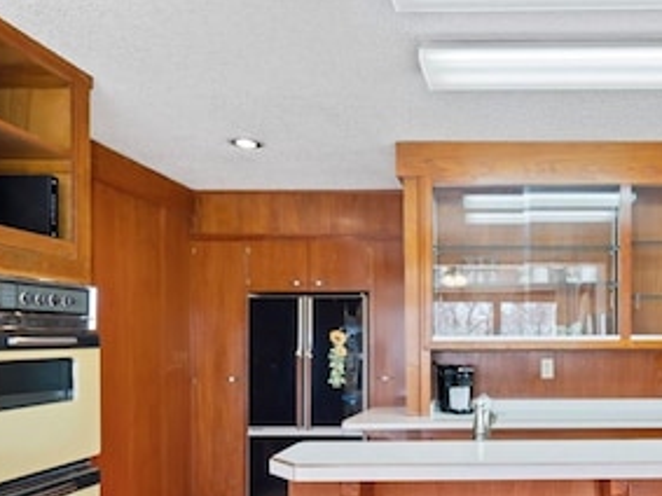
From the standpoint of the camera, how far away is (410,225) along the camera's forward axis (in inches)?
164

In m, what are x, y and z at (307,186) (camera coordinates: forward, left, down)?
(5.39, 0.13, -0.42)

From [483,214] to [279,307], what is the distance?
1.84 metres

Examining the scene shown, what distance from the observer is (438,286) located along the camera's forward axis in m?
4.19

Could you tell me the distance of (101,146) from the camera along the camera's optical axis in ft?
15.0

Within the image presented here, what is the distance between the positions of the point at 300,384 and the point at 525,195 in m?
2.17

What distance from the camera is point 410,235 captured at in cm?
416

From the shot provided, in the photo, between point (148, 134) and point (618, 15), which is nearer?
point (618, 15)

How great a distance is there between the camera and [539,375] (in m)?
4.43

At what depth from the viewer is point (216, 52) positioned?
300cm

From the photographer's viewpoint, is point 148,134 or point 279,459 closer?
point 279,459

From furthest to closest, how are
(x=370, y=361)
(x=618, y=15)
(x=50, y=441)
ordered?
(x=370, y=361), (x=50, y=441), (x=618, y=15)

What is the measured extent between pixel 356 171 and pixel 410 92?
1.63m

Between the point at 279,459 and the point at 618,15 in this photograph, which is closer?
the point at 279,459

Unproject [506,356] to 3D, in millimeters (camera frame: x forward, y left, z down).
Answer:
(4474, -1115, 690)

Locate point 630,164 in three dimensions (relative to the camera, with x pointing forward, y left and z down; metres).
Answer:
(3.96, -1.69, -0.48)

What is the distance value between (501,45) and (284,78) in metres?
1.00

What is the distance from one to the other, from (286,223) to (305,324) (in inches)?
29.5

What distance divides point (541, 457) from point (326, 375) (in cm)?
361

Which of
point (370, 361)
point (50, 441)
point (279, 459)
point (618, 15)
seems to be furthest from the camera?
point (370, 361)

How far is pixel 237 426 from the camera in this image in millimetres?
5460

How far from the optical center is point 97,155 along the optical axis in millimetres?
4539

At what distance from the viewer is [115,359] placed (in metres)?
4.66
